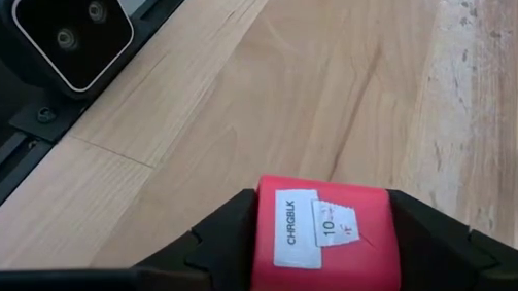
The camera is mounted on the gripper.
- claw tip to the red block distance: 1.0 inches
